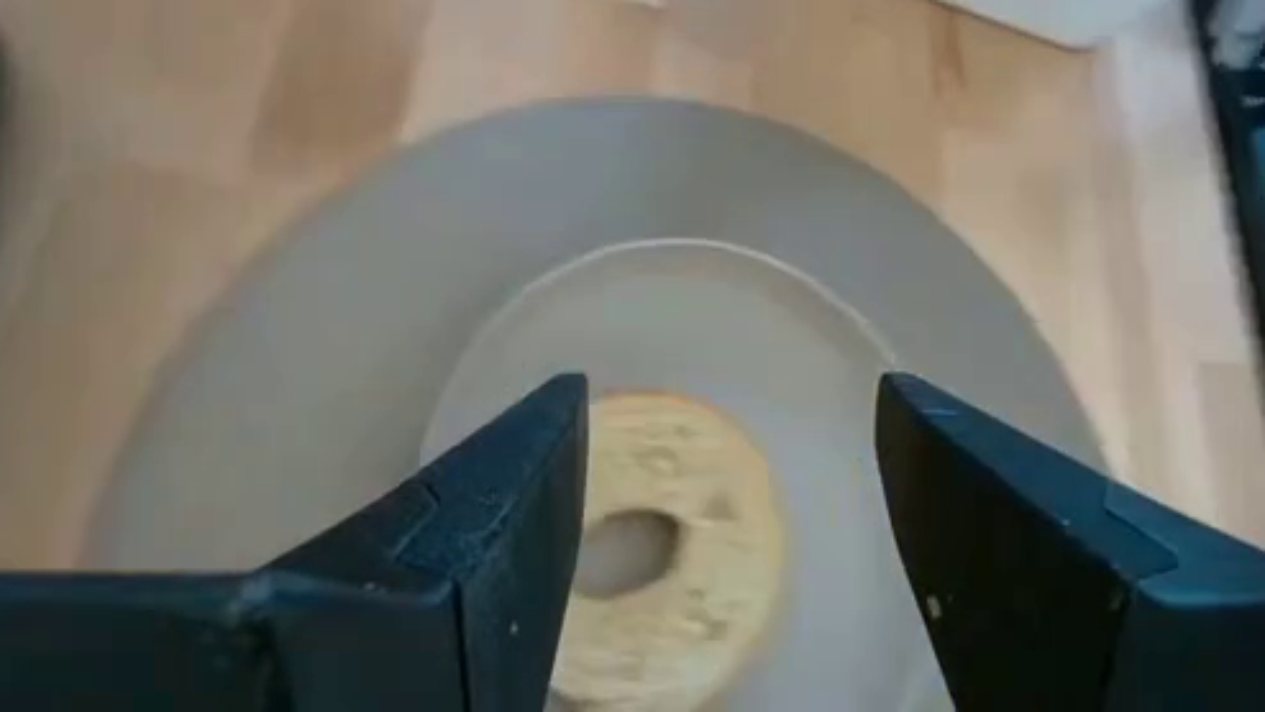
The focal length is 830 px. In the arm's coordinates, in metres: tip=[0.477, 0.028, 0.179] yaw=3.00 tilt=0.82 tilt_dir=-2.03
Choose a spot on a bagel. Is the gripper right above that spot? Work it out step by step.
Bagel: pixel (659, 541)
Where the gripper would land: (512, 540)
Offset right in the image ~ 0.047 m
Offset up in the image ~ 0.000 m
Image right, in the arm's axes = (cos(yaw), sin(yaw)) = (cos(3.00), sin(3.00)) = (-0.990, 0.141)
Image up, in the arm's axes = (-sin(yaw), cos(yaw)) = (-0.141, -0.990)
Move = offset right * image right + offset up * image up = 0.047 * (-0.990, 0.141) + 0.000 * (-0.141, -0.990) = (-0.047, 0.007) m
New position = tip + move = (0.477, 0.028) + (-0.047, 0.007) = (0.430, 0.035) m
Distance to move = sqrt((-0.047)**2 + 0.007**2) = 0.048 m
Lined up (within 0.02 m)? 0.048 >= 0.02, so no
